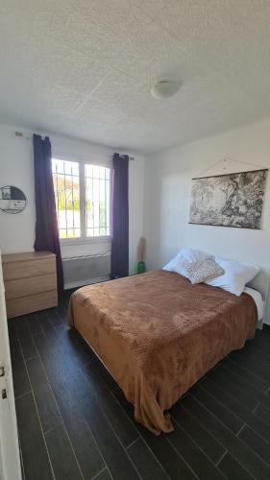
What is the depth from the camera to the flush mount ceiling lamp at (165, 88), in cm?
167.7
